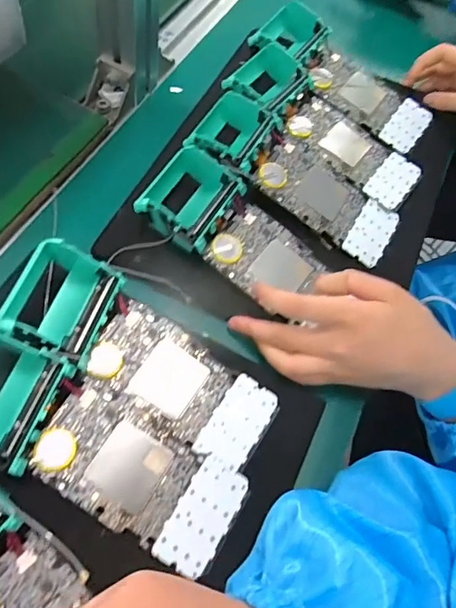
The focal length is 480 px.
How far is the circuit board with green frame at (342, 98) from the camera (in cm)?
45.5
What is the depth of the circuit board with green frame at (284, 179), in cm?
42.2
